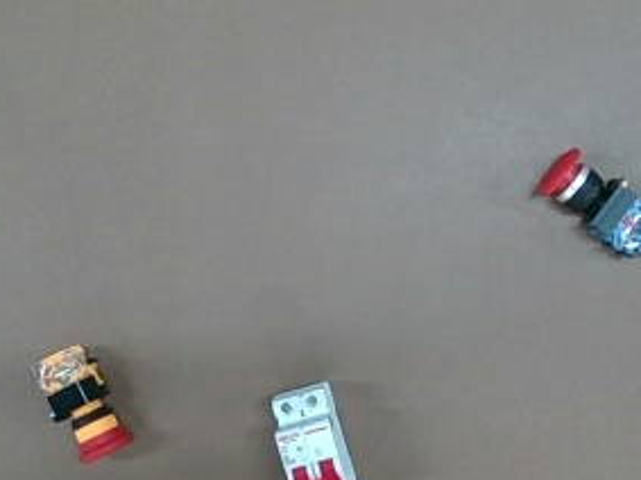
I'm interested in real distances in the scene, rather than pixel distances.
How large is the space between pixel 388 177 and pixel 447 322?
0.106m

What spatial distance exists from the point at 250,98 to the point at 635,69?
0.258 m

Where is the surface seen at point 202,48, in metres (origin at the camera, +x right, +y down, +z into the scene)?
(-0.078, -0.127, 0.608)

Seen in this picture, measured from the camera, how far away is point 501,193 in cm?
59.3

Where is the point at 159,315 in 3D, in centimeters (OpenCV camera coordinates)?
(-11.0, 5.3, 61.2)

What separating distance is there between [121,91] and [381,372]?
260 millimetres

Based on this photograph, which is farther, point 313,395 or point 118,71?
point 118,71

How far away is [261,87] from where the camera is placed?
60.5 cm

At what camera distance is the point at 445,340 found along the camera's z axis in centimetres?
59.7

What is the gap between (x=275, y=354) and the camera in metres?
0.606

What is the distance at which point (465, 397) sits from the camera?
0.595 metres

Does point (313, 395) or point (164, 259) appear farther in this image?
point (164, 259)

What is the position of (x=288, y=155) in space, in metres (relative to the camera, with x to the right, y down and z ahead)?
(-0.021, -0.056, 0.604)

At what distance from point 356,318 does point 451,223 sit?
0.301 feet

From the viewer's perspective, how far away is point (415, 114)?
598 millimetres

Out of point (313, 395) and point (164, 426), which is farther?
point (164, 426)

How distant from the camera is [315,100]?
603 millimetres

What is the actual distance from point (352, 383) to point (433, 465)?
0.081m

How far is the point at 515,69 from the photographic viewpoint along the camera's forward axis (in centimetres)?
59.2

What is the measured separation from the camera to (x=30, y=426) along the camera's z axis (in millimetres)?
619

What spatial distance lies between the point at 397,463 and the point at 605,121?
27.3 cm
